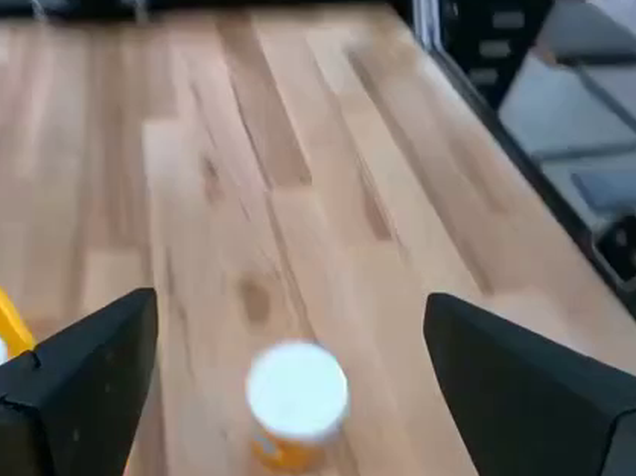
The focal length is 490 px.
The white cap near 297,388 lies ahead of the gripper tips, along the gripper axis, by eight centimetres.
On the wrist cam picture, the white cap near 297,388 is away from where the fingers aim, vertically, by eight centimetres down.
